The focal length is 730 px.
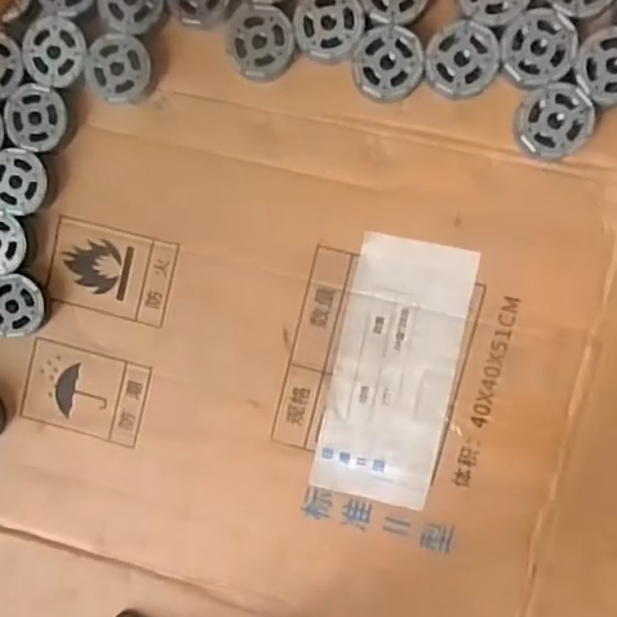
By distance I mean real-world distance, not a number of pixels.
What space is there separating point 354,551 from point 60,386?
0.282 metres

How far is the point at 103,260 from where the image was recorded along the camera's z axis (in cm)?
60.1

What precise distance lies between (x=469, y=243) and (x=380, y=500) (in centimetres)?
21.4

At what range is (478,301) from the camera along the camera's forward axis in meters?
0.568

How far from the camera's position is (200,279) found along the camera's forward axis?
59.5cm

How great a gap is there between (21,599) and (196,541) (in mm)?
183

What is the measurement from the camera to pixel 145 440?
2.013ft

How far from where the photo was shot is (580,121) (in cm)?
53.1

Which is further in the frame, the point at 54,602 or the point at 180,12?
the point at 54,602

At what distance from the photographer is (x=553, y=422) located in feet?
1.869

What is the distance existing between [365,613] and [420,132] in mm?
387

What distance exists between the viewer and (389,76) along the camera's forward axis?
54.2 centimetres

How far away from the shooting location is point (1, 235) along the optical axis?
58.7 cm

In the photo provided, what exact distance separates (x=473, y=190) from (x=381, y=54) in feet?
0.399

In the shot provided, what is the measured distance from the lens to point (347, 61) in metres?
0.547

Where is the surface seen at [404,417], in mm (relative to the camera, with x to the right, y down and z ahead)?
(75, 86, 579)

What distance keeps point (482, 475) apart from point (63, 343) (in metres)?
0.359

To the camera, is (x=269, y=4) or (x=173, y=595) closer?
(x=269, y=4)

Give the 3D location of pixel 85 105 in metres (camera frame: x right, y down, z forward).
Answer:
(-0.177, -0.161, 0.576)

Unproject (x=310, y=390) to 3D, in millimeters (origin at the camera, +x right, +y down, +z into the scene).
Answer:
(1, 66, 586)
